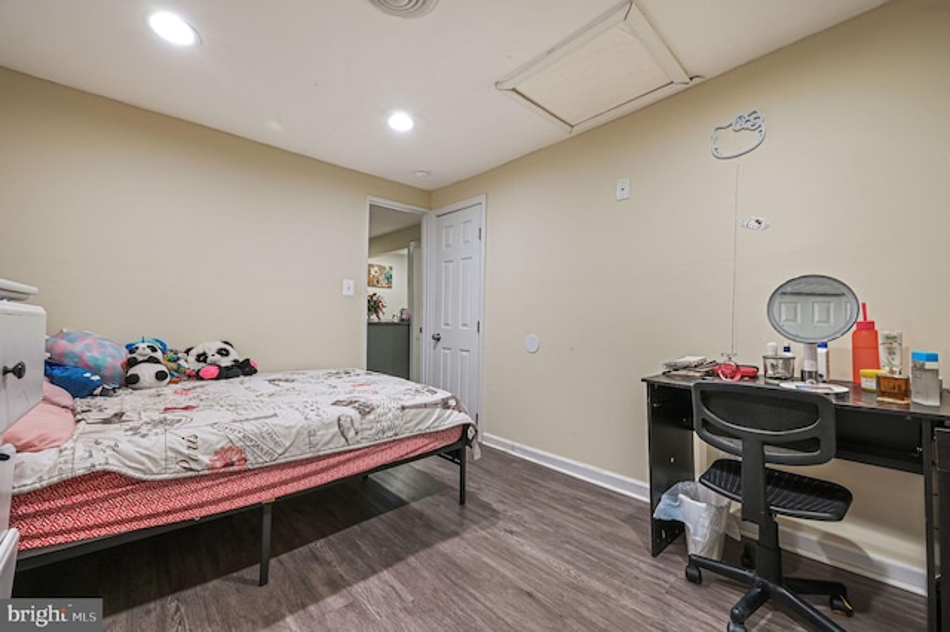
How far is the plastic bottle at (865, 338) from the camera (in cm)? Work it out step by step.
Endpoints: (860, 307), (860, 382)
Physical span ≈ 31.5 cm
Span in pixels = 382 - 307 = 75 px
Focal length ≈ 390 px
Distance from the camera = focal length * physical span / span in pixels = 390 * 31.5 / 75 = 163.8 cm
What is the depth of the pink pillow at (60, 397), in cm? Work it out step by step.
Endpoints: (42, 388), (74, 408)
Physical span ≈ 15.9 cm
Span in pixels = sqrt((74 - 42)^2 + (408 - 388)^2) = 38 px
Distance from the camera = focal length * physical span / span in pixels = 390 * 15.9 / 38 = 163.2 cm
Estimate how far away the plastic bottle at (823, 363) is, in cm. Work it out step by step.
Endpoints: (822, 342), (823, 380)
Physical span ≈ 16.7 cm
Span in pixels = sqrt((823 - 822)^2 + (380 - 342)^2) = 38 px
Distance from the camera = focal length * physical span / span in pixels = 390 * 16.7 / 38 = 171.4 cm
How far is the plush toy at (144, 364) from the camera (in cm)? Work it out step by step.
Endpoints: (147, 339), (147, 388)
Physical span ≈ 28.6 cm
Span in pixels = 388 - 339 = 49 px
Distance from the camera = focal length * physical span / span in pixels = 390 * 28.6 / 49 = 227.6 cm
